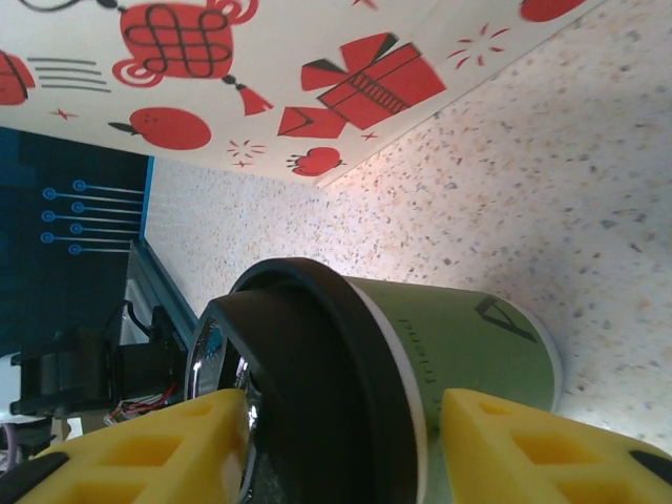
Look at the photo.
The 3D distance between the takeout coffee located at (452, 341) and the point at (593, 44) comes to 12.7 centimeters.
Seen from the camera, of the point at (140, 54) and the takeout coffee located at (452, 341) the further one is the point at (140, 54).
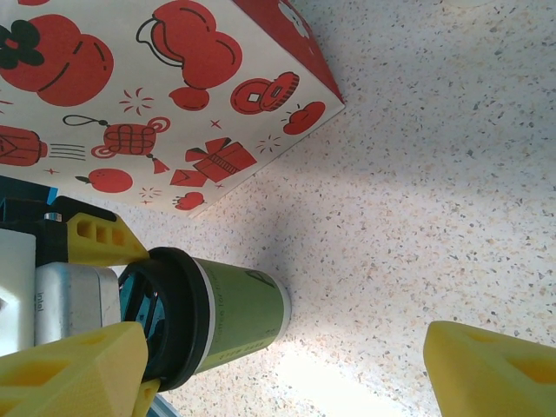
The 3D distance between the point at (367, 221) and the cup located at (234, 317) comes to 11.8 centimeters.
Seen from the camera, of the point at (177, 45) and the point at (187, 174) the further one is the point at (187, 174).
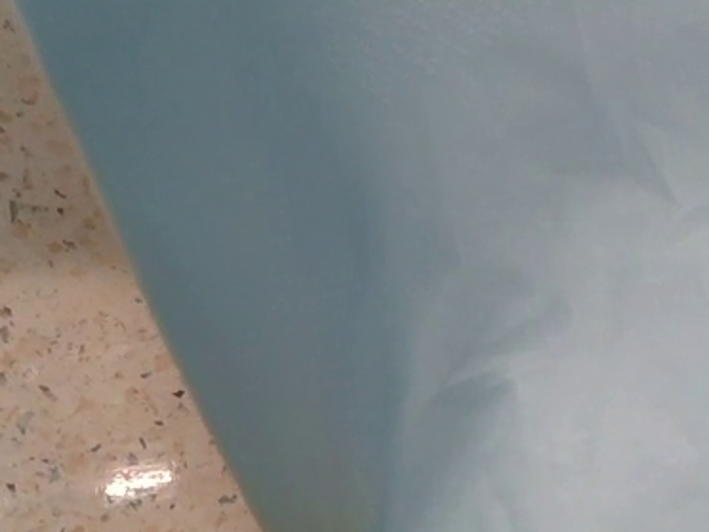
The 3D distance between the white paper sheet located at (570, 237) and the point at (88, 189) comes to 9.3 centimeters.
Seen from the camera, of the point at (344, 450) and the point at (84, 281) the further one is the point at (344, 450).
